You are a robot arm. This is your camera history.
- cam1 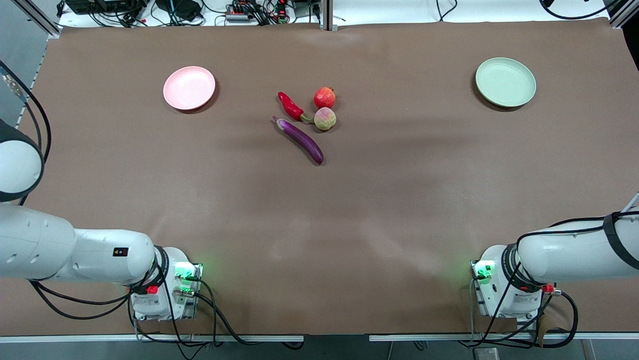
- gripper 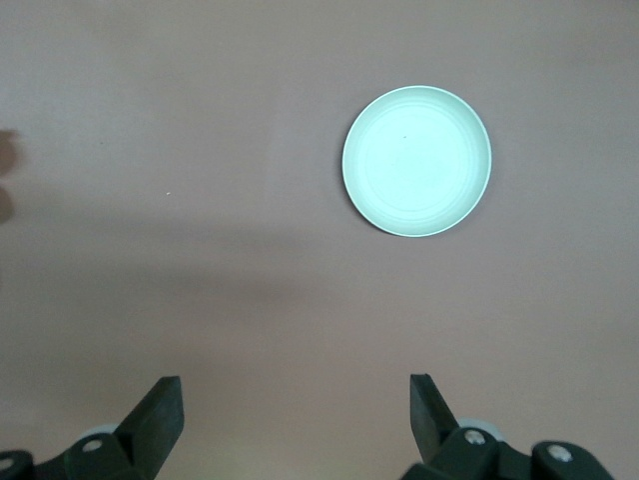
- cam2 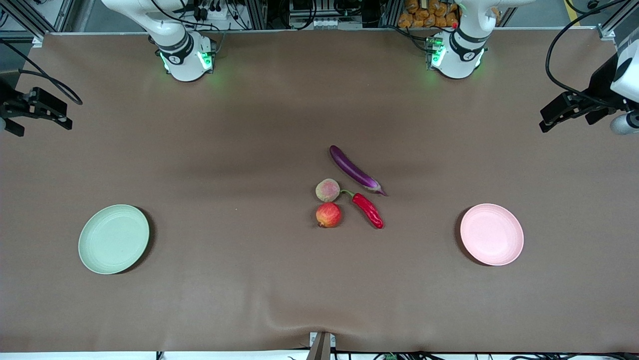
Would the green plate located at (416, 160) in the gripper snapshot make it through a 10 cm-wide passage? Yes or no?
No
